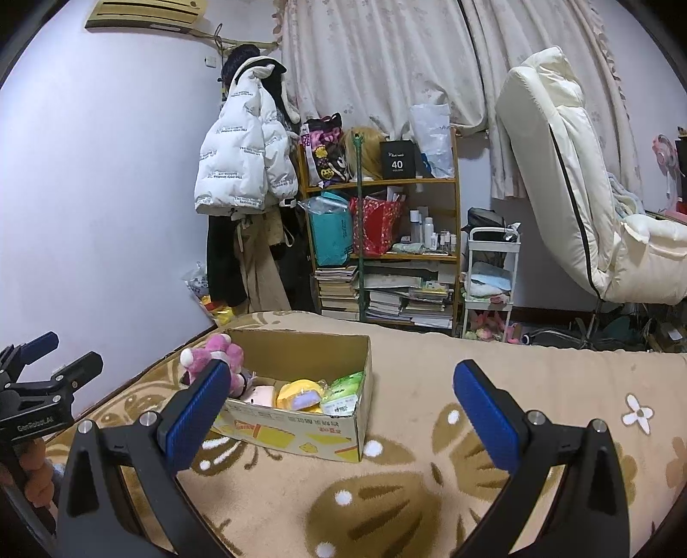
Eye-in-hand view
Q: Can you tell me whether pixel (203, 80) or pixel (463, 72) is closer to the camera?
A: Pixel (463, 72)
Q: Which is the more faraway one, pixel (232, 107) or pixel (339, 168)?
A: Pixel (339, 168)
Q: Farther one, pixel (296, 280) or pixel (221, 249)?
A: Pixel (296, 280)
